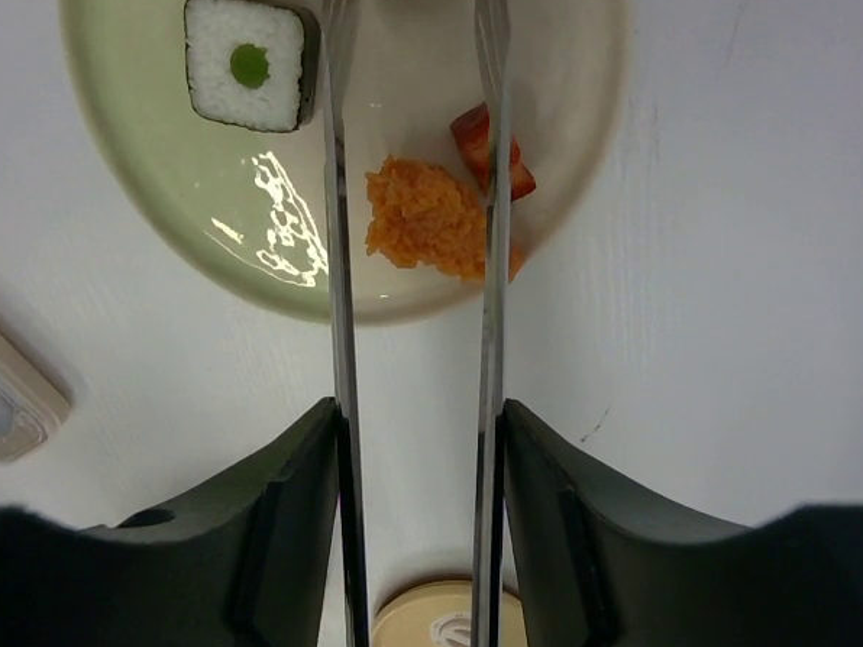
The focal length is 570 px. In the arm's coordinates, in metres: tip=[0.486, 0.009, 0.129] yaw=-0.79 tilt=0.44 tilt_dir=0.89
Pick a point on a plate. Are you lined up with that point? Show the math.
Plate: pixel (232, 196)
Where the gripper would land: (435, 271)
Offset right in the picture ≈ -0.086 m
Offset up in the picture ≈ 0.034 m
Picture right, in the arm's axes = (cos(yaw), sin(yaw)) = (cos(-0.79), sin(-0.79)) = (0.704, -0.710)
Picture up, in the arm's axes = (-sin(yaw), cos(yaw)) = (0.710, 0.704)
Move = offset right × picture right + offset up × picture up = -0.086 × (0.704, -0.710) + 0.034 × (0.710, 0.704) = (-0.036, 0.085) m
Goal = tip + move = (0.486, 0.009) + (-0.036, 0.085) = (0.450, 0.094) m
Distance to move = √((-0.036)² + 0.085²) = 0.092 m
Lined up (within 0.02 m)? 0.092 ≥ 0.02, so no
